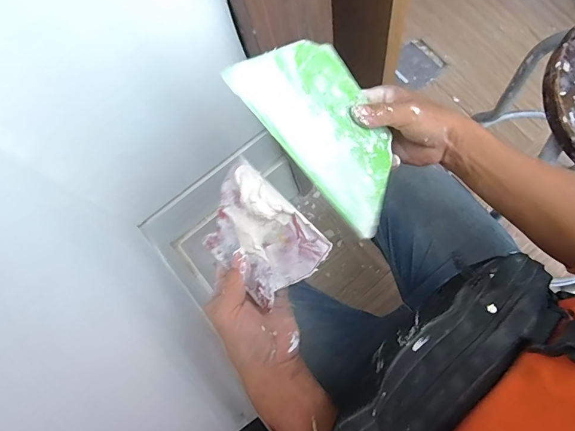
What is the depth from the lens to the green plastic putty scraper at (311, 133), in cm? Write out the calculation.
Edges: (227, 67), (374, 236)
Physical size across the line of sight ≈ 20.3 cm
Size in pixels = √((374 - 227)² + (236 - 67)²) = 224 px
Focal length ≈ 380 px
Depth = focal length × physical size / size in pixels = 380 × 20.3 / 224 = 34.4 cm
